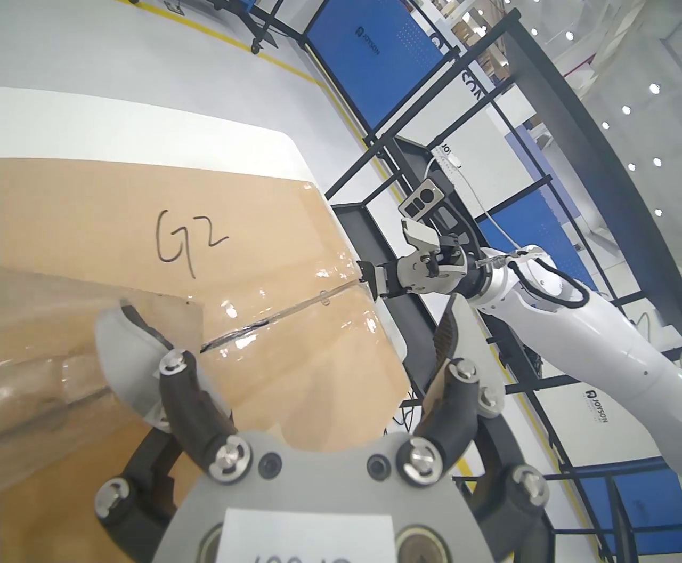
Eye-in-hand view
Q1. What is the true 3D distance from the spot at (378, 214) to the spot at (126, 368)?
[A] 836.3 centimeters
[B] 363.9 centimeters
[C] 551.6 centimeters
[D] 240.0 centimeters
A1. D

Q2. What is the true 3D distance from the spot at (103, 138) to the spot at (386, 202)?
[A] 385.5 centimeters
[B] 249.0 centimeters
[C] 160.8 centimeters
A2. B

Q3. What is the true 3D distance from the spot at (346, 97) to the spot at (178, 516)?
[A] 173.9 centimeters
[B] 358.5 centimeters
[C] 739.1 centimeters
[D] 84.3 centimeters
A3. B

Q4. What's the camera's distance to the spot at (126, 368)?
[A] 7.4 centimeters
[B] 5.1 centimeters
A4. A

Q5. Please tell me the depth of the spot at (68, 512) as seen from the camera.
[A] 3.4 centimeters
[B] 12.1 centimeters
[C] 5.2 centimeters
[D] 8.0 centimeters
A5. D

